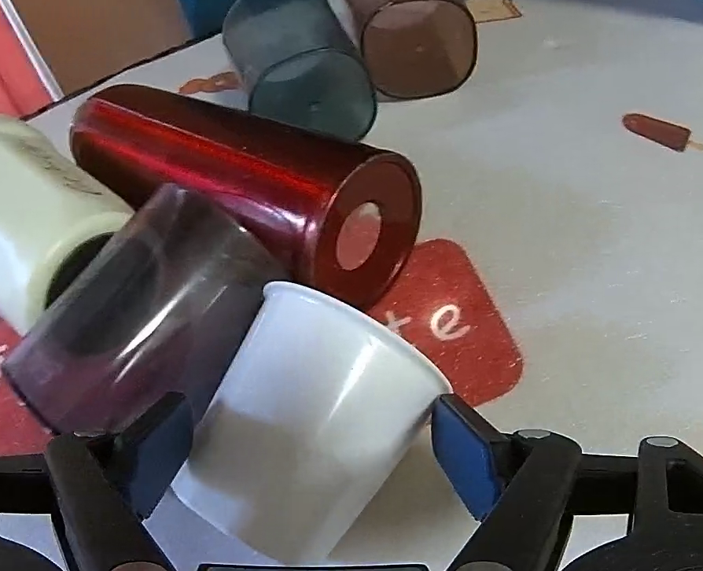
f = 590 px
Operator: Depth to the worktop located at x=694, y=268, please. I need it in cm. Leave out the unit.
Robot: 19.7
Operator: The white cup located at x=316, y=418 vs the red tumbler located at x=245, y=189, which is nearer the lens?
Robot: white cup
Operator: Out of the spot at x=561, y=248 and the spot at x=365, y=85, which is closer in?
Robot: spot at x=561, y=248
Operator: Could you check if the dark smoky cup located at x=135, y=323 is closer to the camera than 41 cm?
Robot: yes
